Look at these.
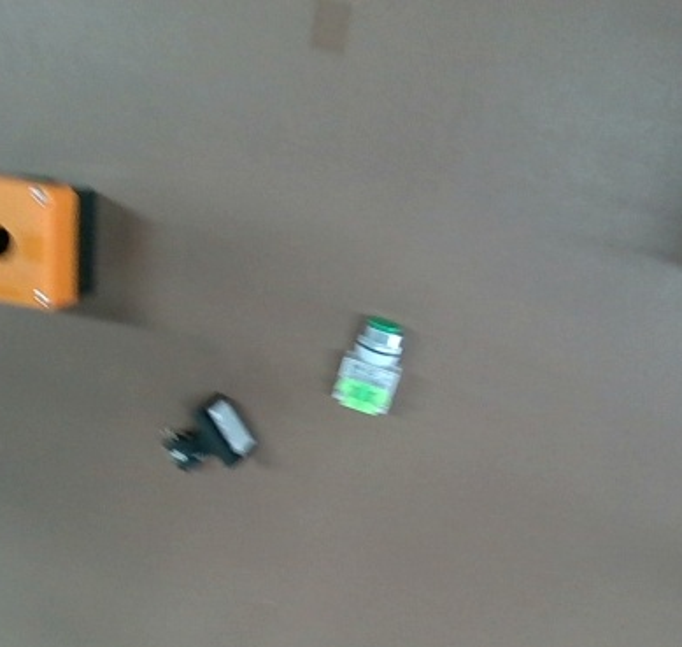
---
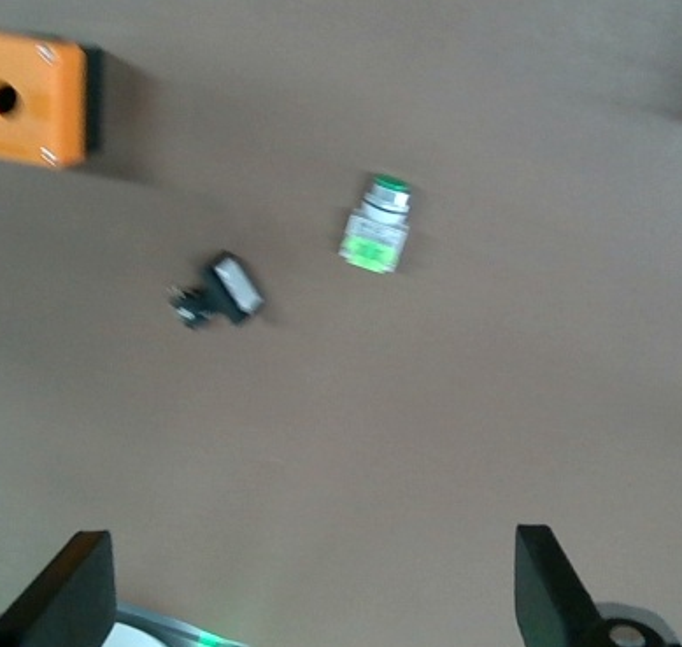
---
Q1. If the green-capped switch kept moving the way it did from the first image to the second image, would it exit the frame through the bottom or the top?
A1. the top

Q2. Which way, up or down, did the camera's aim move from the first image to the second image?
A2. down

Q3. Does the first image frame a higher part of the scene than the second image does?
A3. yes

